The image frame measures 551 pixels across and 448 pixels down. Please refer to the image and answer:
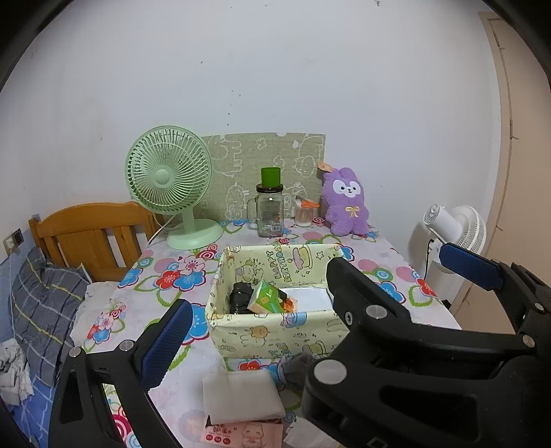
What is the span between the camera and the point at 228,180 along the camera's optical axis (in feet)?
2.12

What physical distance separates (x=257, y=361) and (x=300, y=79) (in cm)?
71.3

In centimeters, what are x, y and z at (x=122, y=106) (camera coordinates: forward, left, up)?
(46.1, 52.8, 45.7)

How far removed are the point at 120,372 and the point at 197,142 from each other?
449mm

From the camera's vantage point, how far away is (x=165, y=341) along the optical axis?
0.255 feet

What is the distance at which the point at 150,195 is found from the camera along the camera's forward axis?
0.42 metres

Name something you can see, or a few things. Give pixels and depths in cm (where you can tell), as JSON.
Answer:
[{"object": "glass mug jar", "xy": [270, 214]}, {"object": "purple plush rabbit", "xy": [346, 203], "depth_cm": 58.1}, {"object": "green packet", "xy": [269, 300], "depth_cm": 30.1}, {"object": "wooden headboard", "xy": [86, 231]}, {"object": "green desk fan", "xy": [169, 169], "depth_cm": 39.1}, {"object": "pale yellow cartoon-print fabric bin", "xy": [276, 331], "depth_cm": 22.5}]

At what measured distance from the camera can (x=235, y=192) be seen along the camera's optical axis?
0.67 m

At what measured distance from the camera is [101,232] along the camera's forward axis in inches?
25.03

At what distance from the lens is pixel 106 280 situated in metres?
0.74

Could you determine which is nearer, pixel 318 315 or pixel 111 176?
pixel 318 315

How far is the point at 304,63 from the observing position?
0.48m

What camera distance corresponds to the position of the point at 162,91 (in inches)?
18.54

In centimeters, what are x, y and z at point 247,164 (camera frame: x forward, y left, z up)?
(62.9, 9.5, 23.9)

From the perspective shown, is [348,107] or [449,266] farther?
[348,107]

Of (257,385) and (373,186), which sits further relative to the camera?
(373,186)

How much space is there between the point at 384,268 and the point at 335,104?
51.0 cm

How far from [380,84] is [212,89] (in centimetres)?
55.0
